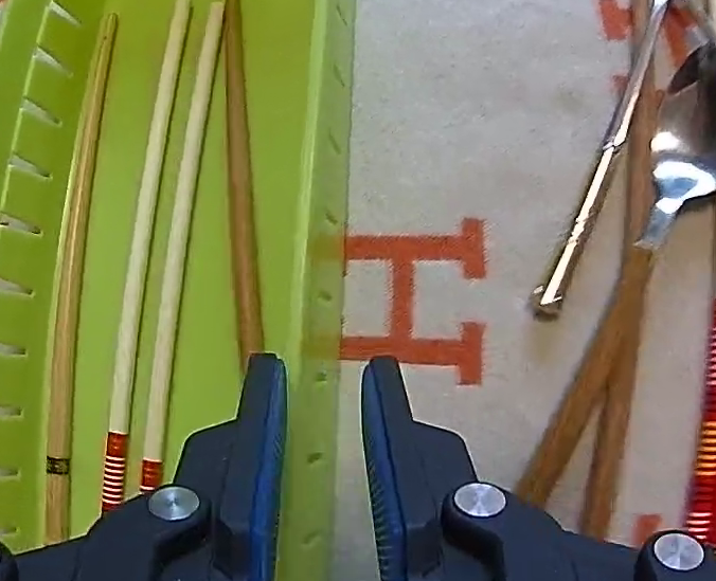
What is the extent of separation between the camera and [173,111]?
20.9 cm

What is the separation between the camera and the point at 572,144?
0.174 m

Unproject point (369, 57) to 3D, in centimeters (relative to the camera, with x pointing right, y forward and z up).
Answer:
(0.4, 19.5, 7.3)

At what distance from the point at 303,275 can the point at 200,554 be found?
74mm

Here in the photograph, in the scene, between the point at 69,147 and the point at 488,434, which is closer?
the point at 488,434

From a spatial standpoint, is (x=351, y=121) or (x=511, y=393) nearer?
(x=511, y=393)

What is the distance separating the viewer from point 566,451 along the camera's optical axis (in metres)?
0.157

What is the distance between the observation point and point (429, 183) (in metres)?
0.184

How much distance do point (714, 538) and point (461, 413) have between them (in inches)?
3.11

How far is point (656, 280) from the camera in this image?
0.163 m

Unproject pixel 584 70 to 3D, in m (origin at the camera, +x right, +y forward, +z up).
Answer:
(0.068, 0.176, 0.064)

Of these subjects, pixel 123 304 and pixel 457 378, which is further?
pixel 123 304

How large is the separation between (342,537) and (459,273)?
0.080m

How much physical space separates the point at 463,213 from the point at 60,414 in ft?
0.470

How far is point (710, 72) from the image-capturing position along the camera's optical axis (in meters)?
0.154

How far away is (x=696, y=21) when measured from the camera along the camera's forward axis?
0.549ft

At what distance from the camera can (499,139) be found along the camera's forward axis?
18.0 centimetres

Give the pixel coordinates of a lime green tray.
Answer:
(339, 87)
